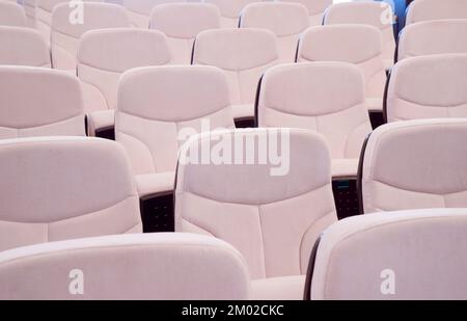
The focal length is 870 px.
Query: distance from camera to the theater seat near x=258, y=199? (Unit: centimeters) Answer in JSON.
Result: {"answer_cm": 297.2}
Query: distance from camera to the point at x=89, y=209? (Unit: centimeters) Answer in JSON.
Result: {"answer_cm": 283.1}
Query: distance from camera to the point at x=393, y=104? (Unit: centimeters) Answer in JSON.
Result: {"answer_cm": 391.1}
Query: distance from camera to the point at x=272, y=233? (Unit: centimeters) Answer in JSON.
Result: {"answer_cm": 298.1}
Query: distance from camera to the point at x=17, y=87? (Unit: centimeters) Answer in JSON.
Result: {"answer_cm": 356.1}
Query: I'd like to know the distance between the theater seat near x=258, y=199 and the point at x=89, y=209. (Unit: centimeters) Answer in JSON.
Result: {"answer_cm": 57.2}
